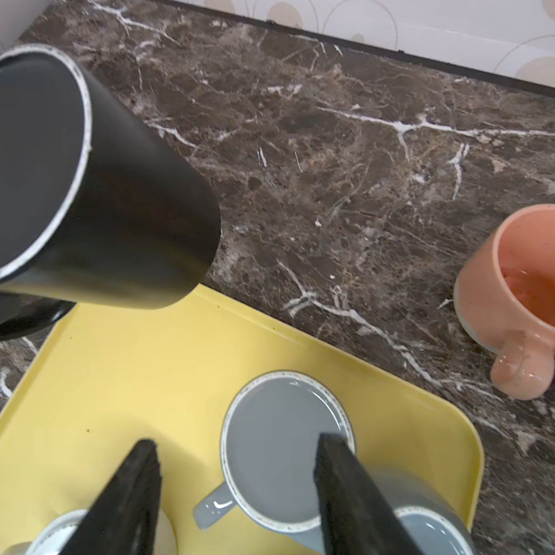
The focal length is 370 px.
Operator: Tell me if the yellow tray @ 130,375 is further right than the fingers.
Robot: No.
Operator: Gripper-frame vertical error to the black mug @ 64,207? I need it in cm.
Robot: 4.8 centimetres up.
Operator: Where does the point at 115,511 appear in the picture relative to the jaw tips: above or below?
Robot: Below.
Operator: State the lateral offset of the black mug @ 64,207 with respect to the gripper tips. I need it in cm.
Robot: 4.9 centimetres left.
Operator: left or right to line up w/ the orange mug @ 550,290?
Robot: Right.
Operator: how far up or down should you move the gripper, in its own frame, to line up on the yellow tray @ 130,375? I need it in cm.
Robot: 17.4 centimetres down.
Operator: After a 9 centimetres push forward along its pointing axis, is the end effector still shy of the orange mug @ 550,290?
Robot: Yes.
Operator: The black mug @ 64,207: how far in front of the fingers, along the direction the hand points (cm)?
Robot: 3.9 centimetres.
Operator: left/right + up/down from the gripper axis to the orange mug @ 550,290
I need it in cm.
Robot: 26.5 centimetres right; 8.5 centimetres down.
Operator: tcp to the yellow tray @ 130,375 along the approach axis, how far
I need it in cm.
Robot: 20.0 centimetres.
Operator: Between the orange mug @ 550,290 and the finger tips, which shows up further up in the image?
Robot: The orange mug @ 550,290.
